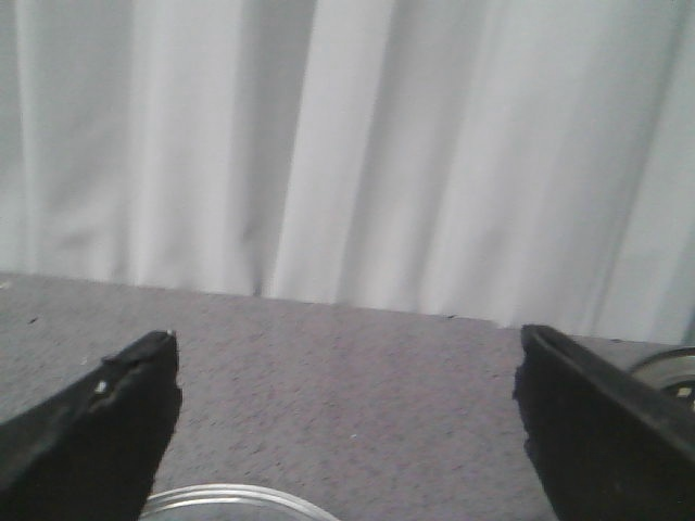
Am I right that the spot at pixel (674, 370) is closer to the camera than the spot at pixel (81, 300), or not? Reply YES or NO.
YES
Depth order question: does the spot at pixel (643, 26) come after the spot at pixel (186, 188) going away from the camera? Reply YES or NO.
NO
What's the camera's distance to the spot at pixel (550, 81)?
approximately 51.0 centimeters
Could you estimate how far the spot at pixel (28, 394) is from the camera?
approximately 44.6 centimeters
What is the direct line distance between the spot at pixel (81, 300) and the spot at pixel (674, 370)?
approximately 54.7 centimeters
Camera distance of the spot at pixel (197, 175)?
approximately 58.0 centimeters
What is the true 3D distance from the spot at pixel (28, 394) to the spot at pixel (643, 26)?
approximately 61.7 centimeters
